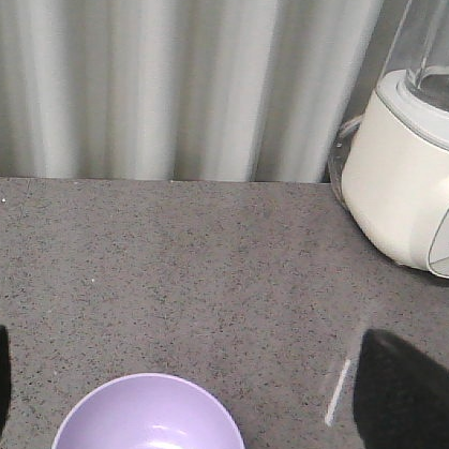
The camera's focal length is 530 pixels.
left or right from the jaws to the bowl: left
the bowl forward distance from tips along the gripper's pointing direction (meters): 0.226
